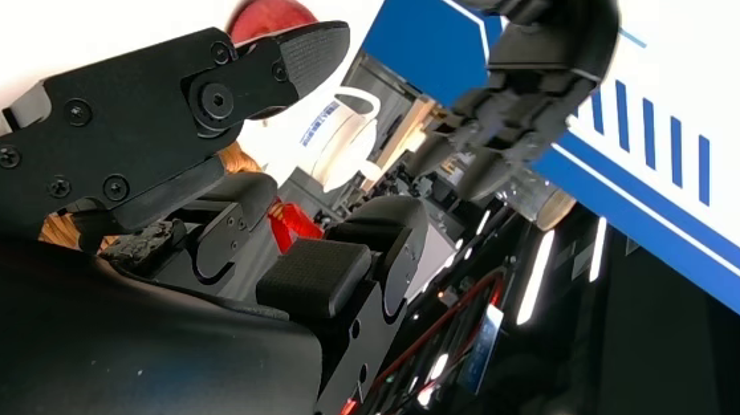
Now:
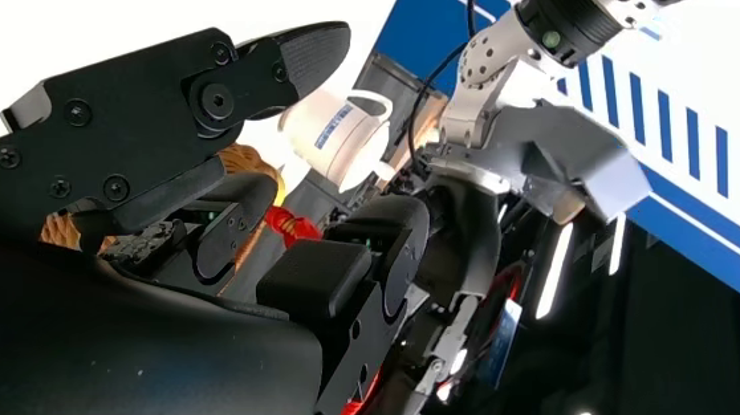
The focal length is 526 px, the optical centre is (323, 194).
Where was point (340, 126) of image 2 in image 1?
[326, 123]
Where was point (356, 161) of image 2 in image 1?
[341, 159]
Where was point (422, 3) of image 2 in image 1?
[410, 4]
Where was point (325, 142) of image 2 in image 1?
[310, 139]
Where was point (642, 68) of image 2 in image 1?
[626, 77]
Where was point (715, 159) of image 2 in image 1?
[697, 167]
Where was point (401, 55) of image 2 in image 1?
[388, 56]
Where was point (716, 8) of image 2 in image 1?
[701, 17]
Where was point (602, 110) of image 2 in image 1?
[587, 116]
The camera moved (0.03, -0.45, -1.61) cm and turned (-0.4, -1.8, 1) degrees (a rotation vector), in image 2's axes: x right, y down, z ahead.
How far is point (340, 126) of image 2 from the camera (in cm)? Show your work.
Match in image 1: (326, 123)
Lens distortion: small
Without the rotation = (326, 123) rotated by (0.4, 1.8, -1) degrees = (341, 119)
Shift in y = 119 − 126 = -7 px, too small to triangulate
Estimated depth ≈ 53.1 cm
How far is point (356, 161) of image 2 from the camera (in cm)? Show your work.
Match in image 1: (341, 159)
Lens distortion: small
Without the rotation = (341, 159) rotated by (0.4, 1.8, -1) degrees = (357, 155)
Shift in y = 155 − 161 = -6 px, too small to triangulate
Estimated depth ≈ 53.5 cm
